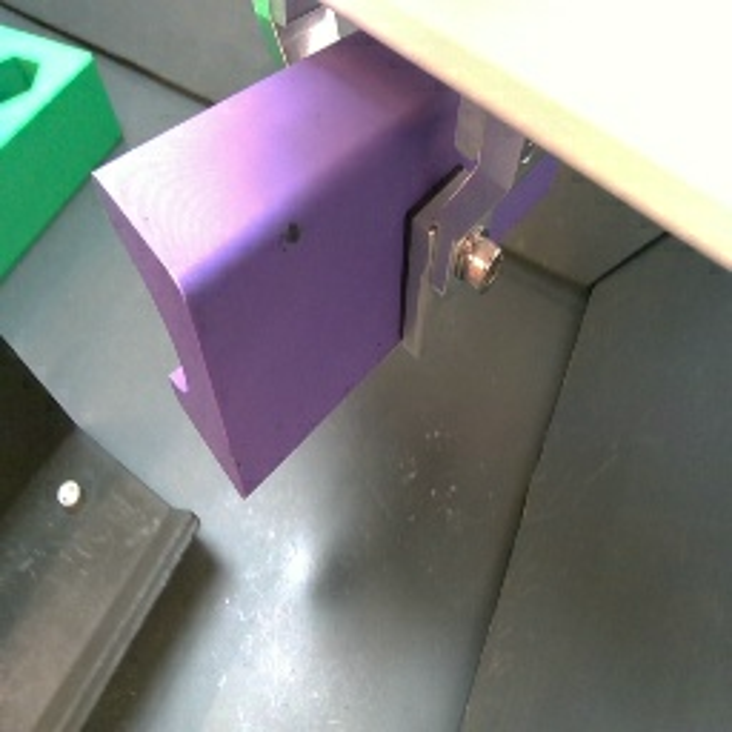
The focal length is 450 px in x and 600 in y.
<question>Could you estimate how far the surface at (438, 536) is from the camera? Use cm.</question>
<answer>Around 21.6 cm.</answer>
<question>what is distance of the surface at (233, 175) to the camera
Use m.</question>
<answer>The camera is 0.084 m from the surface at (233, 175).</answer>
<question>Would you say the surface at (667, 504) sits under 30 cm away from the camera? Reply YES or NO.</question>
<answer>YES</answer>
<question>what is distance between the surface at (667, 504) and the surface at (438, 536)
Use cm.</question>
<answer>My estimate is 9.5 cm.</answer>
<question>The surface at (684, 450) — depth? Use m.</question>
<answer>The surface at (684, 450) sits about 0.174 m away.</answer>
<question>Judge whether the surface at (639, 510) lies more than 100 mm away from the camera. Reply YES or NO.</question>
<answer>YES</answer>
